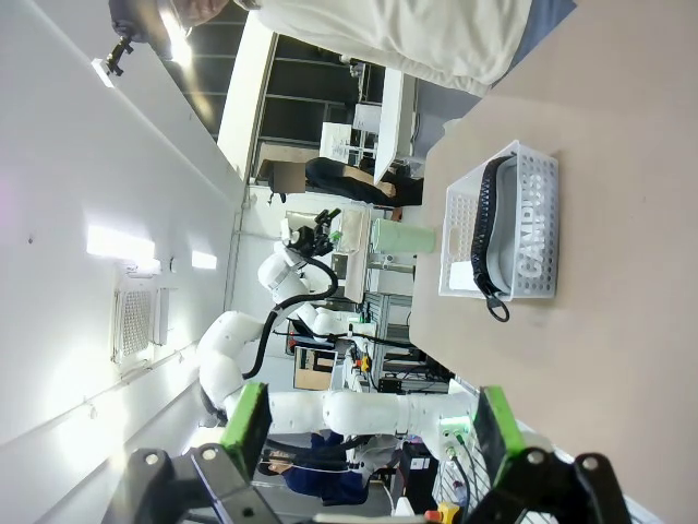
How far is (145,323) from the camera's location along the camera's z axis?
4.053 m

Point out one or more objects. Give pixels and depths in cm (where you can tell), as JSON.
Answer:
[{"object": "basket", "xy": [460, 254]}, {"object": "grey pouch", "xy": [512, 213], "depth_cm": 55.6}]

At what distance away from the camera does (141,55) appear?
3.553 meters

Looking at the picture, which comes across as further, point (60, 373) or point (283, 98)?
point (283, 98)

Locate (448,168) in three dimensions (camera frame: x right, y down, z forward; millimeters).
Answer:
(380, -380, 1364)

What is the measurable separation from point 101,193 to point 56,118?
0.925 meters

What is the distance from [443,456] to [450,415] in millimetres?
126

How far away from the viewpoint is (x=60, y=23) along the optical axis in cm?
215.8

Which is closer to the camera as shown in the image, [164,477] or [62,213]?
[164,477]

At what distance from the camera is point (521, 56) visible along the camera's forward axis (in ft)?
2.190

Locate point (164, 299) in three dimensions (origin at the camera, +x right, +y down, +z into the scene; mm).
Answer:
(-2141, 301, 4435)

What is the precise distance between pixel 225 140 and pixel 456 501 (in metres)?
5.730

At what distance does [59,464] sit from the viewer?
230.1 centimetres

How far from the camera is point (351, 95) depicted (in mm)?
5707

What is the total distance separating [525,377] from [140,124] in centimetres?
443.5

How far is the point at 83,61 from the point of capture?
263.4 cm

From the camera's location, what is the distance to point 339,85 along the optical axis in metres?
5.676
